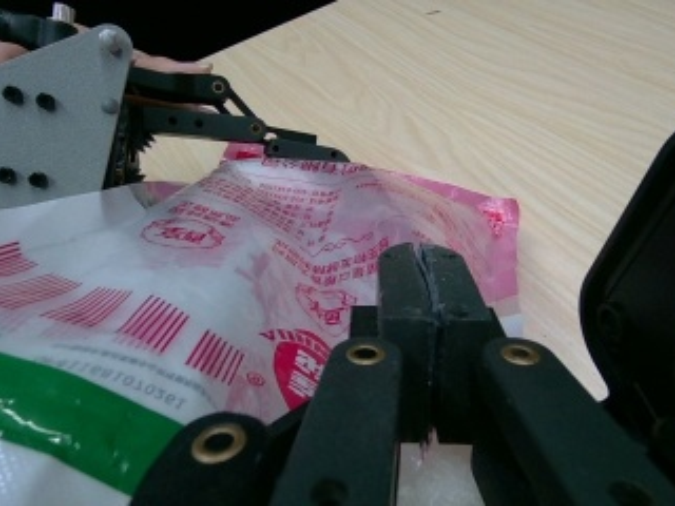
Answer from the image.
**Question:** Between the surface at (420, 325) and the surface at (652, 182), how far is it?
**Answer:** about 2.2 inches

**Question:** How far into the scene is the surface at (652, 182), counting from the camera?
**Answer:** about 3.4 inches

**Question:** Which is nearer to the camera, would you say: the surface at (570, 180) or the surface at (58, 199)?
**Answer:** the surface at (58, 199)

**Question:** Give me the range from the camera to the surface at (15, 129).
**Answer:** about 4.9 inches

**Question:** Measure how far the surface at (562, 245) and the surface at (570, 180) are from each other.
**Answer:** about 2.1 inches

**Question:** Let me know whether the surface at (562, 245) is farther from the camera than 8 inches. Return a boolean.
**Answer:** true

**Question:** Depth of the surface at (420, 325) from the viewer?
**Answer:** about 3.2 inches

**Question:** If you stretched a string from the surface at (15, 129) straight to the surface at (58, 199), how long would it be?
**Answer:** about 1.0 inches

